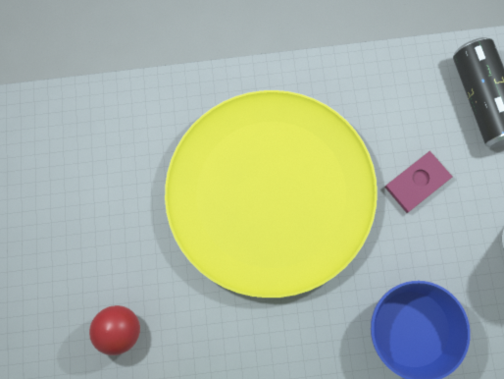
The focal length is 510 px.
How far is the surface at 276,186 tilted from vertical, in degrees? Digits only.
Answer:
90
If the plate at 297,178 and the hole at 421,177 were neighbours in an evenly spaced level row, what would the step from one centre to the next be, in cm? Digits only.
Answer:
19.2
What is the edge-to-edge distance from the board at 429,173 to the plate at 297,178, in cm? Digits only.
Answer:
1.9
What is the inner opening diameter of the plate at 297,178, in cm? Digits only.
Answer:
25.9
